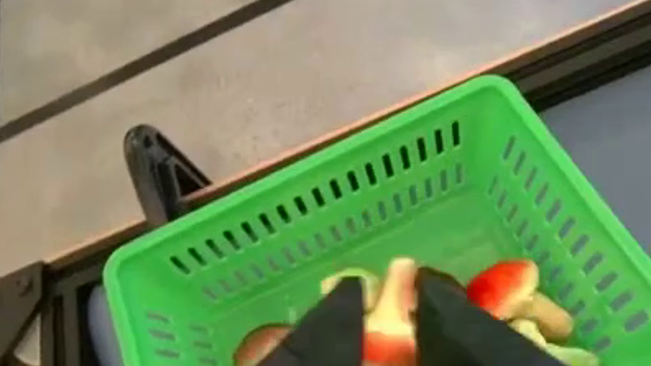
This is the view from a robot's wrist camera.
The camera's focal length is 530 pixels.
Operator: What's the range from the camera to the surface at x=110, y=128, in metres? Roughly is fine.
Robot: 1.51 metres, roughly.
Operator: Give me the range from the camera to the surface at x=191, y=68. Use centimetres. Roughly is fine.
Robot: I'd say 154 centimetres.
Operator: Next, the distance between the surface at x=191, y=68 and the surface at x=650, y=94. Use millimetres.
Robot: approx 1434 millimetres
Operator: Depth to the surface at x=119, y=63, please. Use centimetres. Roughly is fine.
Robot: Maybe 165 centimetres.
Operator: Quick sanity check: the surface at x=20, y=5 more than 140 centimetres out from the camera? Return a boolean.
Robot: true
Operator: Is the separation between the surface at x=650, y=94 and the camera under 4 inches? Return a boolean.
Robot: false
